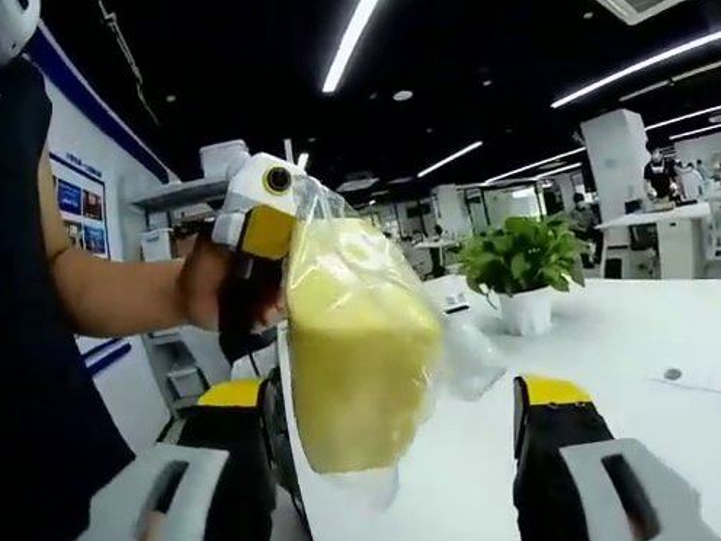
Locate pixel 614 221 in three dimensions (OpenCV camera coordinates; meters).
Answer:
(2.869, -0.503, 2.575)

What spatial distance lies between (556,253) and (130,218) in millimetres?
2963

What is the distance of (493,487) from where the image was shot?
11.69 inches

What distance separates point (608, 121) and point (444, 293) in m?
4.75

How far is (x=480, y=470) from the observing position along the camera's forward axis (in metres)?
0.34

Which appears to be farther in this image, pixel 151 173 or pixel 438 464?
pixel 151 173

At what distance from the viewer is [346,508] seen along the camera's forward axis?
323 millimetres

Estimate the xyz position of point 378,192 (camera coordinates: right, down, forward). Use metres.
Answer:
(0.338, -1.491, 5.749)

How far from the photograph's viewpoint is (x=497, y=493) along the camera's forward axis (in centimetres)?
28.4

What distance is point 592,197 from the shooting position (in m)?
4.10

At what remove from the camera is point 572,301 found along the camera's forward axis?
88.7 cm

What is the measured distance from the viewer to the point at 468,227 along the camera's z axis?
5.41 meters

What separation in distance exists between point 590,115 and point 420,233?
3.98m

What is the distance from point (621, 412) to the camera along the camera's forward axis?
31.7 centimetres

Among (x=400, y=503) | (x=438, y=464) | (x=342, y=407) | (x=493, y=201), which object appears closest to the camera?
(x=342, y=407)

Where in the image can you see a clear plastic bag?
(355,346)

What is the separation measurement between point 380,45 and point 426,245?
159.48 inches

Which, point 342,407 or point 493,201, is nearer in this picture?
point 342,407

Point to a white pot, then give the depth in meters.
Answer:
(525,313), 0.713 meters
